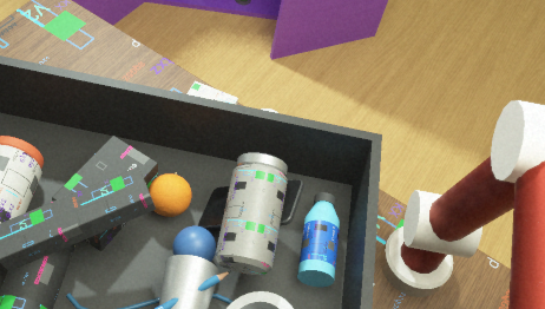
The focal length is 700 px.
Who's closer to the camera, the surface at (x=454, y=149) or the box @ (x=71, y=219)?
the box @ (x=71, y=219)
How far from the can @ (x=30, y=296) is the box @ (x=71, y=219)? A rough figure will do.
about 0.10 m
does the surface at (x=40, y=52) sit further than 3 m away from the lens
no
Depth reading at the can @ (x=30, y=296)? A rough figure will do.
about 0.81 m
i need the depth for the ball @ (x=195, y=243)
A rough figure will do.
about 0.89 m
